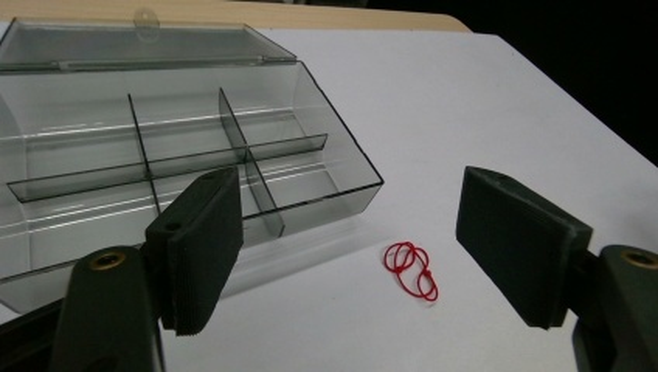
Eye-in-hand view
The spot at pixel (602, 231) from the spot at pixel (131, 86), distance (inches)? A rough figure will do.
16 in or so.
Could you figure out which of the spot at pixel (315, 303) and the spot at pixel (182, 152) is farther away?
The spot at pixel (182, 152) is further away.
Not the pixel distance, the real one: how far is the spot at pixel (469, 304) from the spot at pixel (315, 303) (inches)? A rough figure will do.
I get 4 in.
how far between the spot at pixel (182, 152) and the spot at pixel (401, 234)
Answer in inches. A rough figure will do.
I get 6 in.
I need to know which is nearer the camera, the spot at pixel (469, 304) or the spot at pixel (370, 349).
The spot at pixel (370, 349) is closer to the camera.
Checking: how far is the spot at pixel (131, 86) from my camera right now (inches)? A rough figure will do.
Roughly 9 in from the viewpoint.
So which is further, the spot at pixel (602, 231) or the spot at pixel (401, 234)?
The spot at pixel (602, 231) is further.
